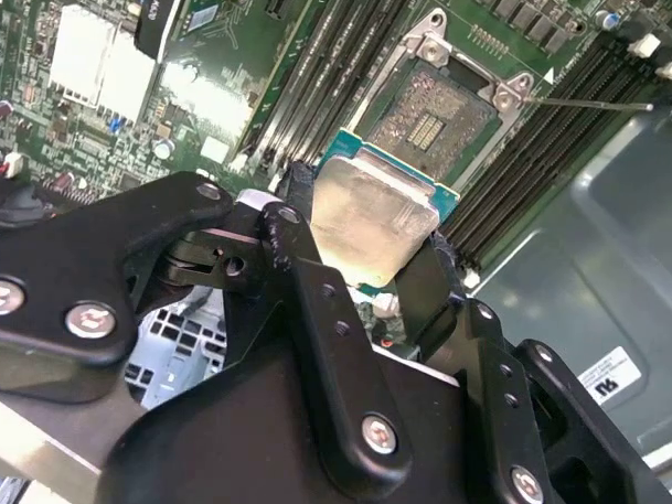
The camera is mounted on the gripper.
Prompt: The cpu at pixel column 370, row 221 — depth? (in cm)
Response: 14.3 centimetres.

Prompt: I'd like the distance from the camera to the spot at column 284, row 38. (in cm)
Response: 21.1 centimetres.

Prompt: Report the depth value at the spot at column 396, row 303. (in cm)
Response: 30.2 centimetres.

